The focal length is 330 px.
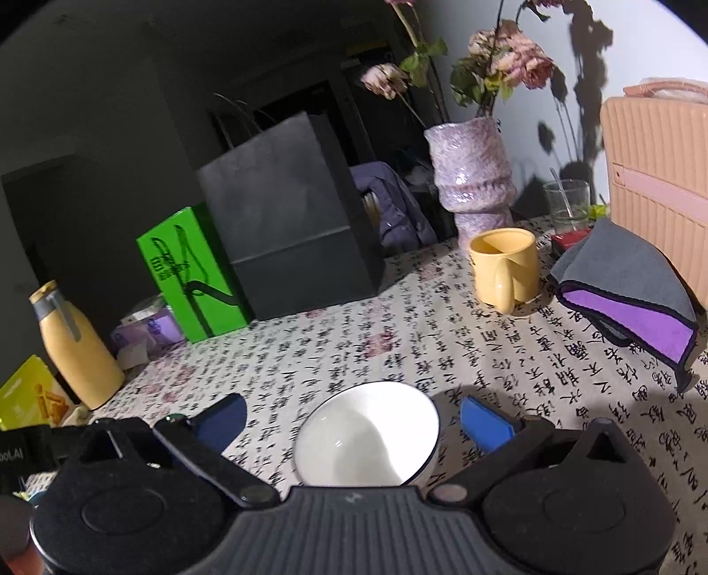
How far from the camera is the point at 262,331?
24.20 inches

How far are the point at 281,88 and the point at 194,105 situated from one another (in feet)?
4.924

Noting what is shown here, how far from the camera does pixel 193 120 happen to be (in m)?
2.519

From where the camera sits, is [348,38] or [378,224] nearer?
[378,224]

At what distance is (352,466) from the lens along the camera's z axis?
28.4 cm

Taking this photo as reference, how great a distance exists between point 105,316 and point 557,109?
361.6 centimetres

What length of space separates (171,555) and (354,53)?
11.330 feet

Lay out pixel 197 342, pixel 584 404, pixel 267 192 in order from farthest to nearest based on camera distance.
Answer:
pixel 197 342 → pixel 267 192 → pixel 584 404

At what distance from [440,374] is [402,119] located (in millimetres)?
3021

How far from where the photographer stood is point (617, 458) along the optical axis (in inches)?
2.36

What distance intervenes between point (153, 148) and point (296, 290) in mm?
2804

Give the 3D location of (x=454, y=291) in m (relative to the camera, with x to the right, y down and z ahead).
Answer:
(0.154, -0.044, 0.492)

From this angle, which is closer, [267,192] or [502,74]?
[502,74]

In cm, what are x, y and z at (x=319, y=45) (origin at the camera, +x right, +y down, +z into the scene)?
(-41.7, -324.2, 286.5)

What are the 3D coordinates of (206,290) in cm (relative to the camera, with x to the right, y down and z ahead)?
(-30.9, -6.0, 63.5)

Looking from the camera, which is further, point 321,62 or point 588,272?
point 321,62

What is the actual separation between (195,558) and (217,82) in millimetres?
4619

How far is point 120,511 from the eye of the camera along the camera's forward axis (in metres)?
0.042

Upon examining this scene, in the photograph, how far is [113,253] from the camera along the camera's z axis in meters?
2.576

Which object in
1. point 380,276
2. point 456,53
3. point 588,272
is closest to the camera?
point 588,272

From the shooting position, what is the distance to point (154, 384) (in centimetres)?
59.4

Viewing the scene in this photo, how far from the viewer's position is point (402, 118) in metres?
2.644

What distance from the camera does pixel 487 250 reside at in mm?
451
